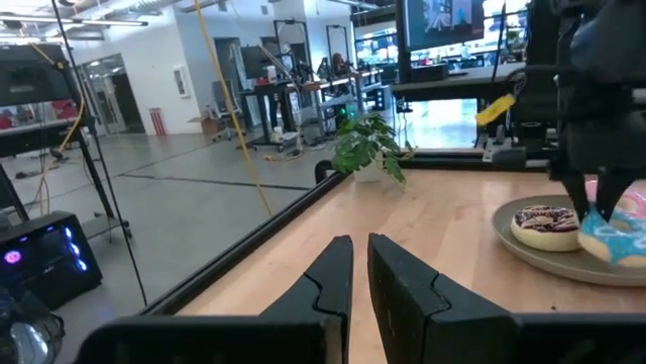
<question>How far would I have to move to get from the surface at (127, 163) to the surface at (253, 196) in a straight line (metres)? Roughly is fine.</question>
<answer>2.62 m.</answer>
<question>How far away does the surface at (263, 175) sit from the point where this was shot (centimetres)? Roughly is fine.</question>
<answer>366 cm.</answer>
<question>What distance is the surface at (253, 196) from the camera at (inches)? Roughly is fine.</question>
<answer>123 in.</answer>
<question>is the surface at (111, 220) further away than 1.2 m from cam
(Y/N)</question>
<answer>Y.</answer>
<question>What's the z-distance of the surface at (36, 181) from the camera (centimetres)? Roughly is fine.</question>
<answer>336 cm.</answer>
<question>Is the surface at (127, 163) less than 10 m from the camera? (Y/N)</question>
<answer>Y.</answer>
